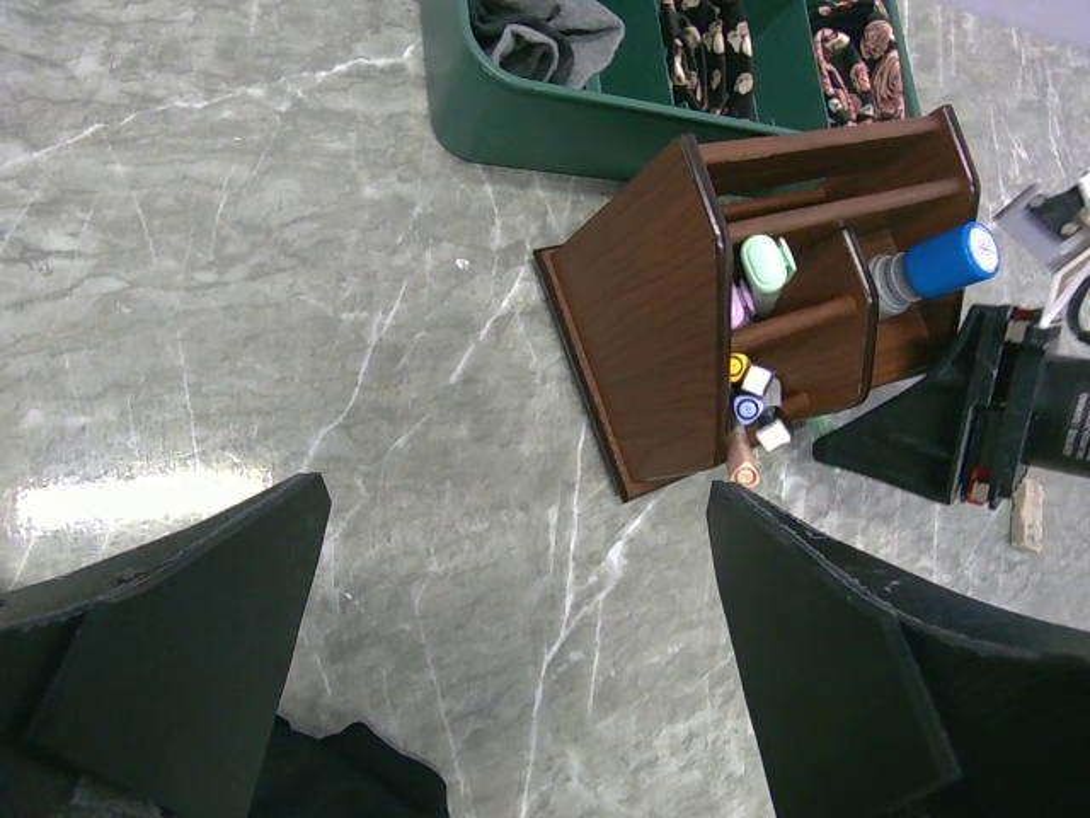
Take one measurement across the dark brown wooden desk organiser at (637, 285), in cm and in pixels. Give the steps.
True size ≈ 22.6 cm
Edges: (567, 353), (978, 191)
Size in the image = sqrt((978 - 567)^2 + (353 - 191)^2) = 442 px
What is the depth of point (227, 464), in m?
0.29
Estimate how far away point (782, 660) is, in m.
0.10
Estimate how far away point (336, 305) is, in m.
0.33
